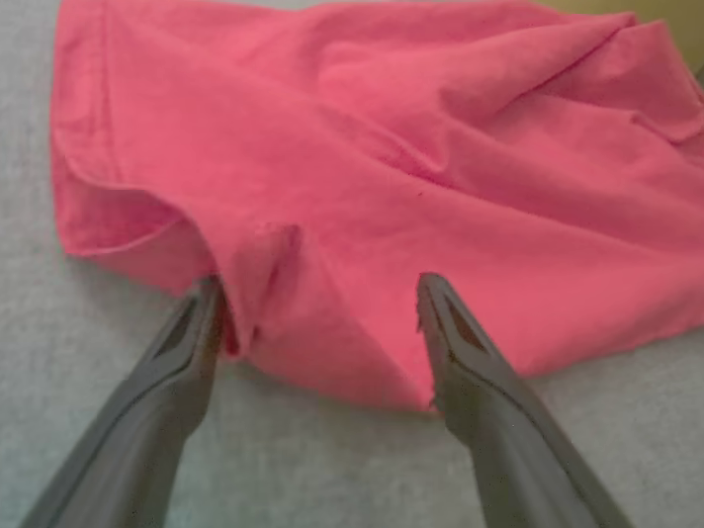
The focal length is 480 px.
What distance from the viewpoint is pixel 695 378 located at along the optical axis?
183 mm

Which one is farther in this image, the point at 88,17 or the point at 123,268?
the point at 88,17

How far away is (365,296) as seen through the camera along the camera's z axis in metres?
0.144

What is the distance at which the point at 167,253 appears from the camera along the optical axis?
0.379 feet

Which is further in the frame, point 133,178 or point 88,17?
point 88,17

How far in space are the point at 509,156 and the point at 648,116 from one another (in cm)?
14.2

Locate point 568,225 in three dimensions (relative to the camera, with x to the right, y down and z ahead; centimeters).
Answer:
(8.3, -1.5, 19.2)

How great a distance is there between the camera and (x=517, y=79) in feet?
0.744

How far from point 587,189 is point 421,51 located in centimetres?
9.7

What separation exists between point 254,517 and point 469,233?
4.43 inches

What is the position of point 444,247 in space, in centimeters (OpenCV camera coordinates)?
(3.1, -0.6, 16.6)

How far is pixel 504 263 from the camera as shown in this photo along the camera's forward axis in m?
0.174

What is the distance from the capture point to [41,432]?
9.5cm

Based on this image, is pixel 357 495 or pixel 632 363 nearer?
pixel 357 495

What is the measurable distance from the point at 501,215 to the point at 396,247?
4.5 cm

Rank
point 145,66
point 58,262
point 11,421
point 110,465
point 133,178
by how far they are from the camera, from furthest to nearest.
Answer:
point 145,66 → point 133,178 → point 58,262 → point 11,421 → point 110,465

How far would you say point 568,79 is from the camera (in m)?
0.267

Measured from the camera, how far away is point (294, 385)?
12.1 cm

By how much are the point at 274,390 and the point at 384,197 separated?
7.3 centimetres

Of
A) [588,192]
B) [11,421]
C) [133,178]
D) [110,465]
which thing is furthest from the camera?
[588,192]

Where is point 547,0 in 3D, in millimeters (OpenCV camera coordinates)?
(289, -391, 719)

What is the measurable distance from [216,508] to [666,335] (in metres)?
0.175

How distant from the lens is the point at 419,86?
19.4cm
